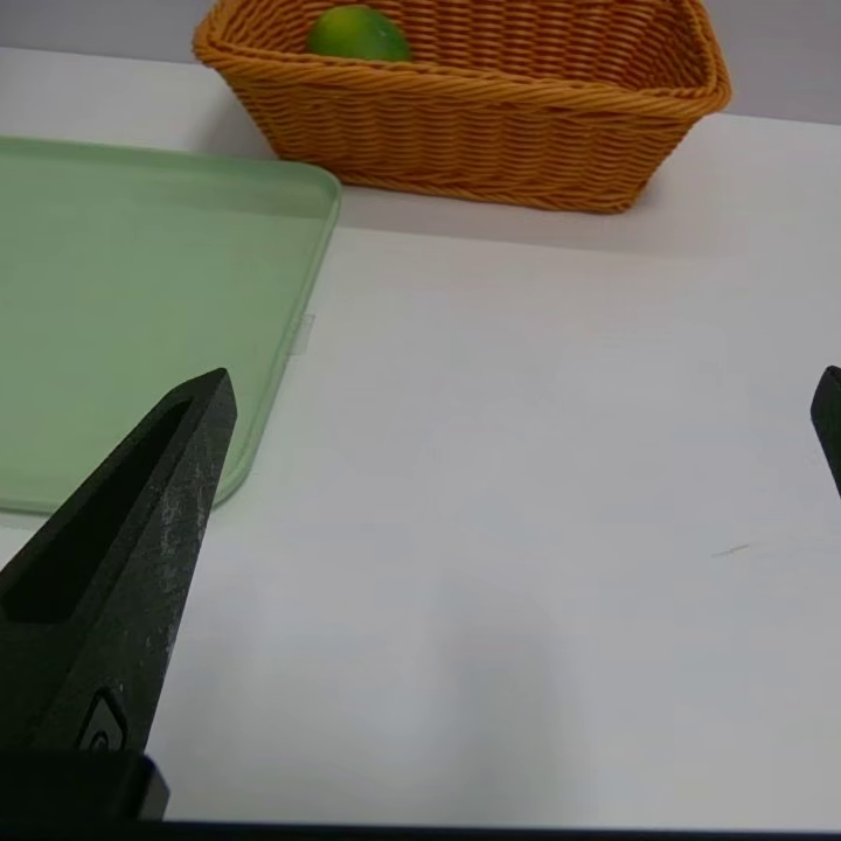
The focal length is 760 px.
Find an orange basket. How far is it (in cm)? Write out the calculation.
Pixel: (497, 141)
Edges: (243, 106), (723, 106)
Size in the image = 723 - 243 = 480 px
Actual size ≈ 26.5 cm
Depth = focal length × actual size / size in the image = 760 × 26.5 / 480 = 42.0 cm
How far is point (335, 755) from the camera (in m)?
0.242
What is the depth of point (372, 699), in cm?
25.5
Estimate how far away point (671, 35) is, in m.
0.496
